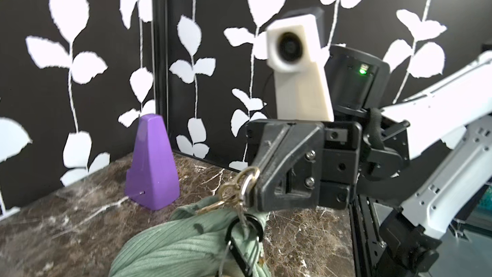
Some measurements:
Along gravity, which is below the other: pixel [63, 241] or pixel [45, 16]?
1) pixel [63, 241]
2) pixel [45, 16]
1
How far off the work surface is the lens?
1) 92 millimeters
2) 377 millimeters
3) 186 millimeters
2
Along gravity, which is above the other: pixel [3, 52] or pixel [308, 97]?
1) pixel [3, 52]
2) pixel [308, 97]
2
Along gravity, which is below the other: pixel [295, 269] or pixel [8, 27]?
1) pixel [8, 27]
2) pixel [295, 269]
2
